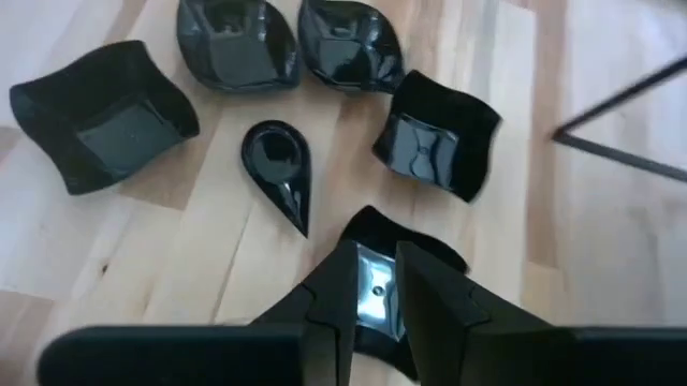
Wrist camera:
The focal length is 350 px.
**Question:** I'm curious how wide the wavy square dish is.
**Answer:** around 8.3 cm

**Question:** Report the depth value at the dark square plate.
**Answer:** around 25.2 cm

